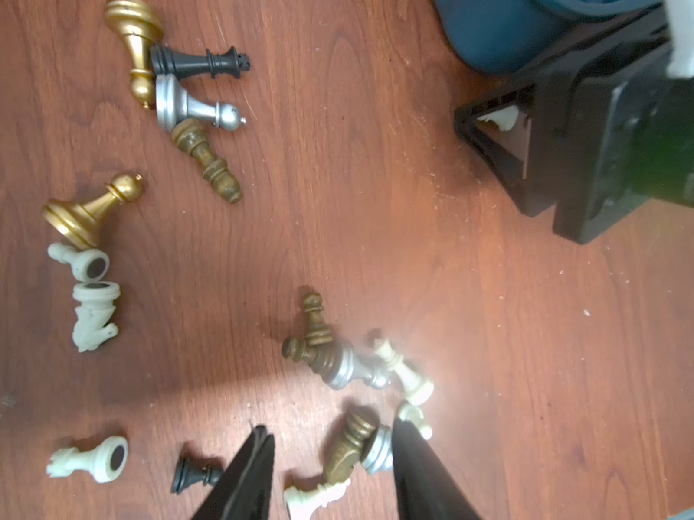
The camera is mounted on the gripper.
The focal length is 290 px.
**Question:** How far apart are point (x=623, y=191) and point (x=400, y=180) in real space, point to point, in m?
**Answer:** 0.107 m

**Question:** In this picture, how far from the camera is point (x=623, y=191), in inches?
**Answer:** 4.7 in

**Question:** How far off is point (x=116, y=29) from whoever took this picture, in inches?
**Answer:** 5.6 in

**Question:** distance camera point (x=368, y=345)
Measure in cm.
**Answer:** 18.1 cm

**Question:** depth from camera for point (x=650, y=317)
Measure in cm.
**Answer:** 24.1 cm

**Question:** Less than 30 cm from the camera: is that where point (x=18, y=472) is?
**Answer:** yes

